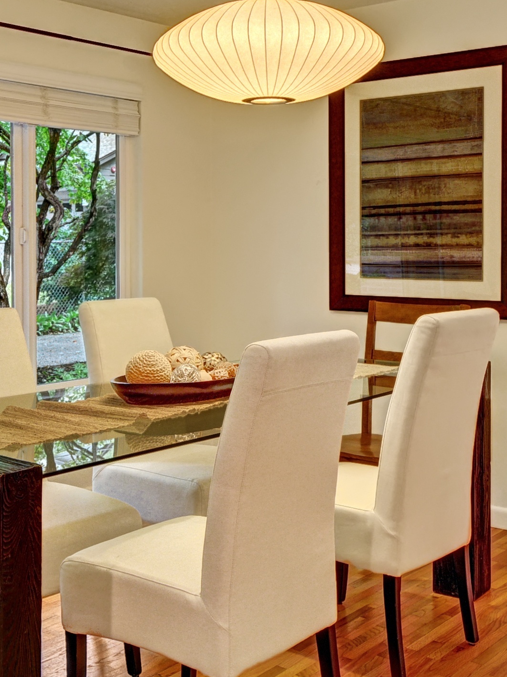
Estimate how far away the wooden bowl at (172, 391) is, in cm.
259.4
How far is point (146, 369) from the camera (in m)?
2.615
